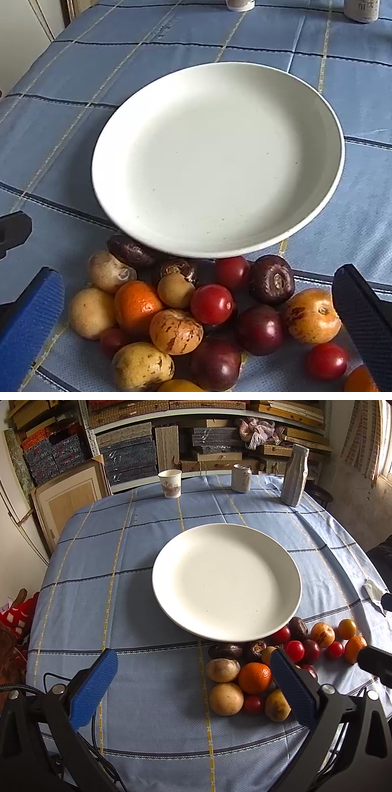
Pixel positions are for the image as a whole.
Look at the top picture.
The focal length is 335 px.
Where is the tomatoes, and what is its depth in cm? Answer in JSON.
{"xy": [212, 304], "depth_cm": 22.2}
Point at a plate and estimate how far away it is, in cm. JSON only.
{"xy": [218, 158], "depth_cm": 35.4}
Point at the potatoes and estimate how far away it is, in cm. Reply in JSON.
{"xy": [142, 367], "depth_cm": 20.4}
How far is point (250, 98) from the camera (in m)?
0.397
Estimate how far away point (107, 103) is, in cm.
46.5
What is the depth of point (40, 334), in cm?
9.0
